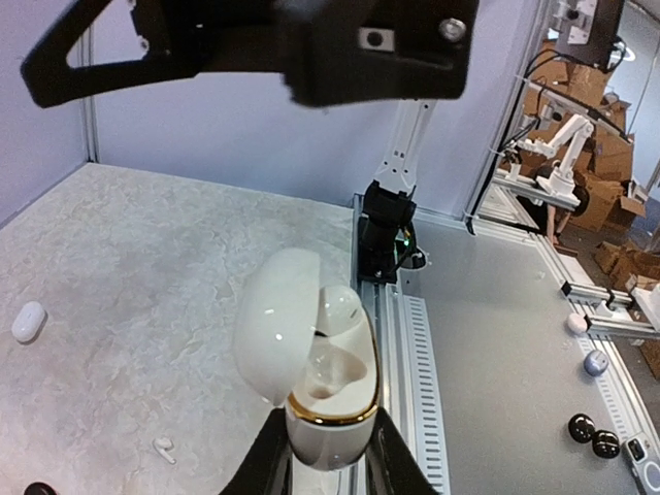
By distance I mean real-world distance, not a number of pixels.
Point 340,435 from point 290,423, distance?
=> It comes to 1.4 cm.
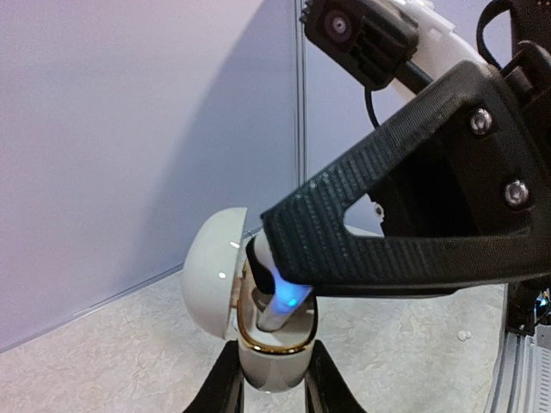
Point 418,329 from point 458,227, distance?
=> It comes to 50.3 cm.
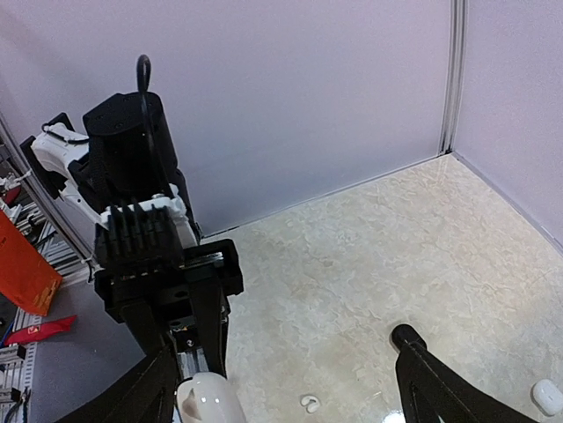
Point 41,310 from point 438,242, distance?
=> It comes to 91.0 cm.
